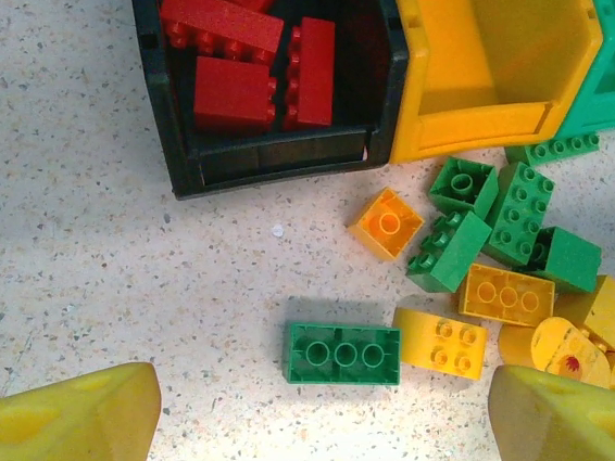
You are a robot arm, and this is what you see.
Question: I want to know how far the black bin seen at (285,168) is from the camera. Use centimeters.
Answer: 22.8 centimeters

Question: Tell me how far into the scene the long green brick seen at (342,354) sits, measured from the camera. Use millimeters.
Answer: 238 millimeters

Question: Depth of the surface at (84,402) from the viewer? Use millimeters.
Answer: 72 millimeters

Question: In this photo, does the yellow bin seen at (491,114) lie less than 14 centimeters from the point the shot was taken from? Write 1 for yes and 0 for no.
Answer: 0

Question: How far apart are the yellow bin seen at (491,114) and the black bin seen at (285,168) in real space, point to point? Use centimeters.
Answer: 12.8 centimeters

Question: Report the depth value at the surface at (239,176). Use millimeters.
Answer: 222 millimeters

